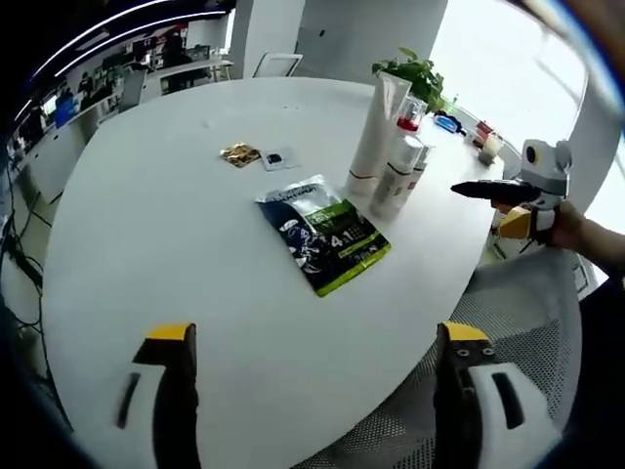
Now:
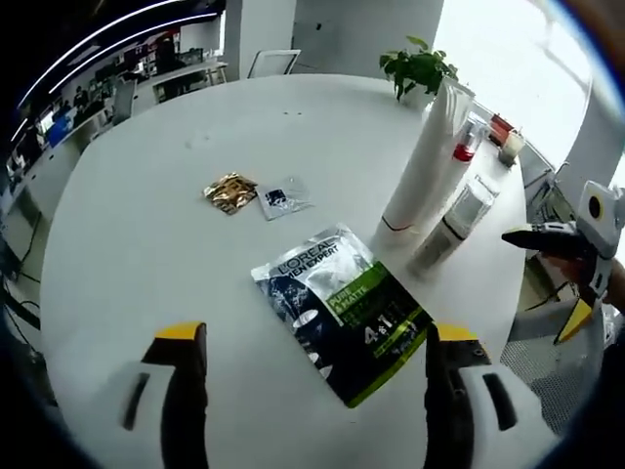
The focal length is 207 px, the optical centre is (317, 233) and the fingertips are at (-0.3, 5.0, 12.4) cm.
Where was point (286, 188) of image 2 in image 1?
[282, 153]
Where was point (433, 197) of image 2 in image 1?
[384, 154]
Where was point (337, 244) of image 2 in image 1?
[315, 187]
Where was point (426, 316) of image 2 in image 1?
[383, 239]
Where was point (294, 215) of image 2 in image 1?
[287, 170]
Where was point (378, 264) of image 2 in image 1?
[345, 201]
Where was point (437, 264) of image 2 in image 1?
[389, 199]
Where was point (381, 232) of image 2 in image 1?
[349, 182]
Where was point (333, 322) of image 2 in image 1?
[308, 229]
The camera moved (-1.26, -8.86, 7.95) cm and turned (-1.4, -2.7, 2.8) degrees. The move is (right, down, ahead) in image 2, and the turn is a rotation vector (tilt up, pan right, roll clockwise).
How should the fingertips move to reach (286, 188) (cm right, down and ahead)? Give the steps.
In image 1: (282, 153)
Lens distortion: too large to triangulate
Estimated depth ≈ 27.2 cm
Right of the camera ≈ -4.1 cm
Down from the camera ≈ -6.1 cm
Offset = (right, down, depth) - fingertips = (-4.1, -6.1, 27.2) - (-0.3, 5.0, 12.4) = (-3.8, -11.1, 14.8) cm
Would the fingertips close on that exact spot? no
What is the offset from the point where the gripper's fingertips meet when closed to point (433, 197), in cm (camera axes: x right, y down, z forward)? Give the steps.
In image 1: (384, 154)
Lens distortion: too large to triangulate
Estimated depth ≈ 18.1 cm
Right of the camera ≈ 11.6 cm
Down from the camera ≈ -3.6 cm
Offset = (right, down, depth) - fingertips = (11.6, -3.6, 18.1) - (-0.3, 5.0, 12.4) = (11.9, -8.6, 5.7) cm
Would the fingertips close on that exact spot? no
